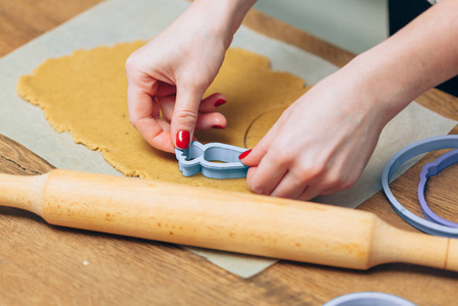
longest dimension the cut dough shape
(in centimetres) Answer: 33.4
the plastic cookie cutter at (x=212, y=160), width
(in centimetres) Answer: 3.6
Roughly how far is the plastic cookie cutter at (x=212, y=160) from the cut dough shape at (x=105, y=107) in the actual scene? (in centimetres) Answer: 16.3
